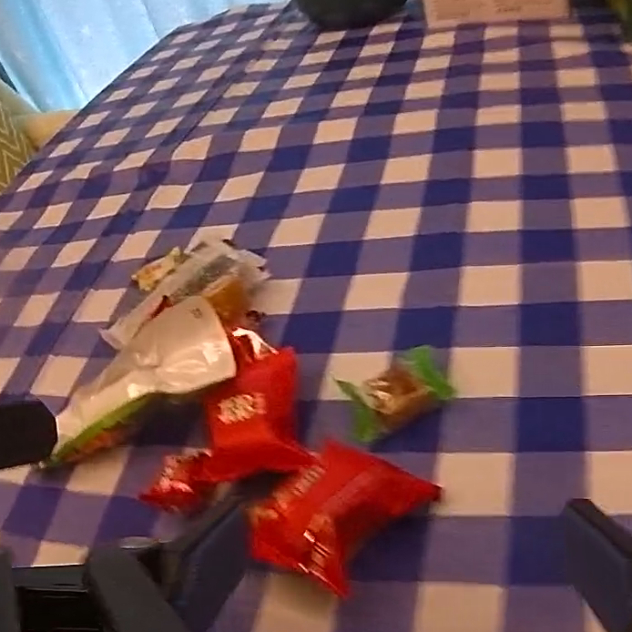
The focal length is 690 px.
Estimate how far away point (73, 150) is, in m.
0.551
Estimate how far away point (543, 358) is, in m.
0.286
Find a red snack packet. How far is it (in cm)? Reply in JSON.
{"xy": [321, 513], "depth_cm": 21.6}
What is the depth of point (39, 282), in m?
0.410
